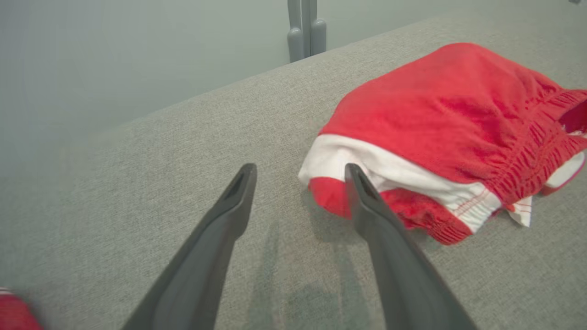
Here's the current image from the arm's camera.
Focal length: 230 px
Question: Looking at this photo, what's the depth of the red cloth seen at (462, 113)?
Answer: 118 millimetres.

